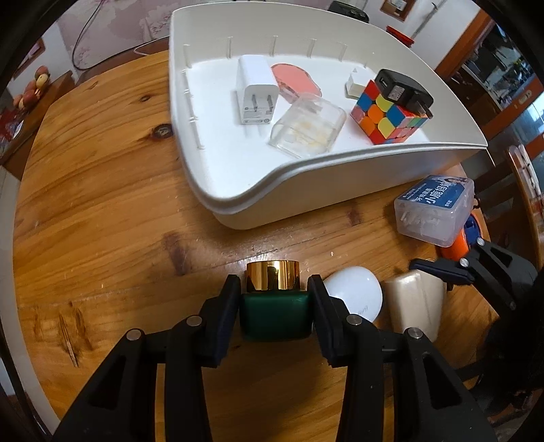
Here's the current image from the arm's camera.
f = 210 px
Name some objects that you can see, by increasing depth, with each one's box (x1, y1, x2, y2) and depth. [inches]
1. beige plastic object: [383, 270, 446, 342]; 4.3 in
2. clear plastic box: [394, 175, 474, 247]; 4.7 in
3. white computer mouse: [324, 266, 382, 322]; 4.8 in
4. black power adapter: [375, 69, 434, 118]; 4.8 in
5. white power adapter: [237, 54, 279, 124]; 5.2 in
6. rubik's cube: [351, 80, 429, 144]; 6.3 in
7. pink oval object: [271, 63, 322, 103]; 6.9 in
8. clear plastic box: [269, 92, 346, 158]; 7.0 in
9. white power adapter: [345, 68, 369, 99]; 7.4 in

